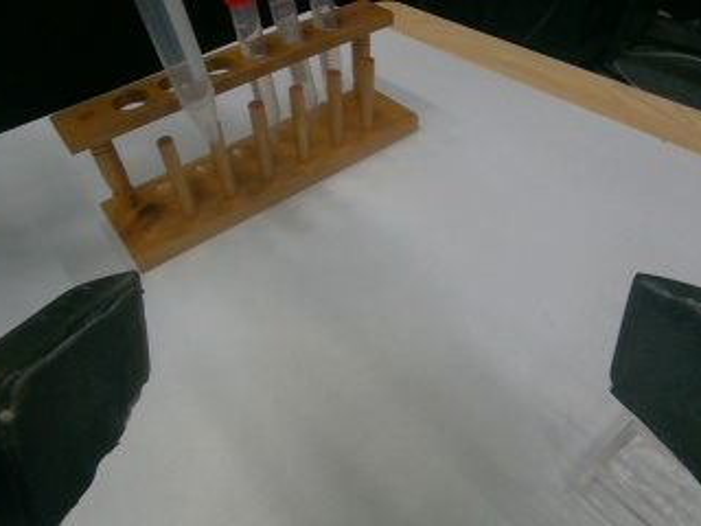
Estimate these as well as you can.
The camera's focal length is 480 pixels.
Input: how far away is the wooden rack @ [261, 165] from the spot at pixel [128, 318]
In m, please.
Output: It comes to 0.258 metres.
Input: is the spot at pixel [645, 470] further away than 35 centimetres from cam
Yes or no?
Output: no
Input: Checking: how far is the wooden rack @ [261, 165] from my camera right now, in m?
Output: Approximately 0.322 metres.
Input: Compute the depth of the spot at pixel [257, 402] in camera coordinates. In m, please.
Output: Roughly 0.241 metres from the viewpoint.
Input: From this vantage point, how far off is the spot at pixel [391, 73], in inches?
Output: 17.9 inches.
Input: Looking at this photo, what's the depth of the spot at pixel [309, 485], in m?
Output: 0.214 metres.
